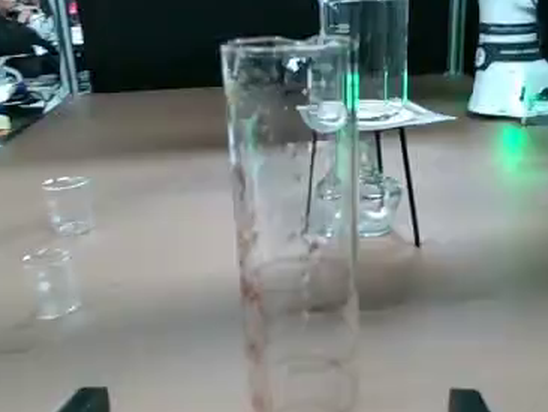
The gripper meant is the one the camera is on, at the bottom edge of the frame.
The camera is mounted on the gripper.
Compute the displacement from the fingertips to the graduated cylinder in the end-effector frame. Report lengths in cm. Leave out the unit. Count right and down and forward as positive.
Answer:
+0, -3, -2
